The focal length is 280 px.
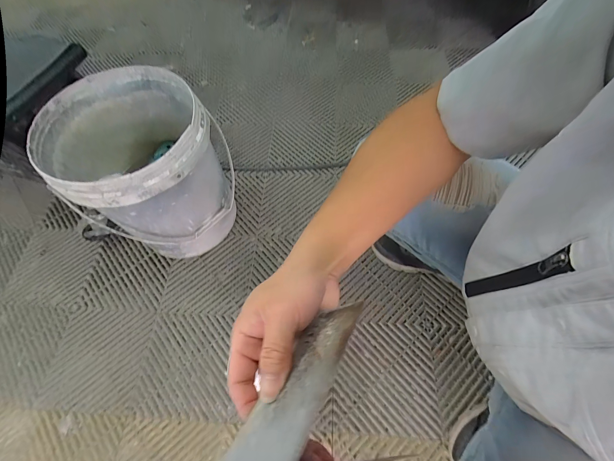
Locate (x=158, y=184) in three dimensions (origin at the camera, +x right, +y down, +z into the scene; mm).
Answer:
(-237, -73, 449)

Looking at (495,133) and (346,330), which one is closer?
(346,330)

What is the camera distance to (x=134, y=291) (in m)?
0.67

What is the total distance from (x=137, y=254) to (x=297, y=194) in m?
0.44

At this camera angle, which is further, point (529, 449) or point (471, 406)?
point (471, 406)

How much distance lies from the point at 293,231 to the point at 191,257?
265mm

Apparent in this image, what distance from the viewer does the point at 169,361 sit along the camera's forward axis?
0.60 meters

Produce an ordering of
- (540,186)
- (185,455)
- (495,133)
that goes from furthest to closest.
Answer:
1. (185,455)
2. (495,133)
3. (540,186)

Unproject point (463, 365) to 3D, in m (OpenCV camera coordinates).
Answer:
(0.316, 0.272, 0.569)

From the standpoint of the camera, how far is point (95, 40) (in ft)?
3.96

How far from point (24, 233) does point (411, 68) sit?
3.991ft

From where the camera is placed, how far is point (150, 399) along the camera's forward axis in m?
0.57

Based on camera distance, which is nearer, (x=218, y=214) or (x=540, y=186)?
(x=540, y=186)

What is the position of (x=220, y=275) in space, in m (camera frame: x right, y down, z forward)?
(-0.210, 0.111, 0.687)

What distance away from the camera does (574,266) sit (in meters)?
0.19

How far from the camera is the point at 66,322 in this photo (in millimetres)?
638

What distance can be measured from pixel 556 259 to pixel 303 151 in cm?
73.1

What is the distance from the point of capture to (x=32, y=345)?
61.9 cm

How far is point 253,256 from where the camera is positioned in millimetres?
707

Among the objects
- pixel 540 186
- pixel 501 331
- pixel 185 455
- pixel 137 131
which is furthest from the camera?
pixel 137 131

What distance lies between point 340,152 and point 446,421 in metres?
0.69

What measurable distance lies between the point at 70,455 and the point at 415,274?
77.4 centimetres

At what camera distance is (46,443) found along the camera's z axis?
533mm
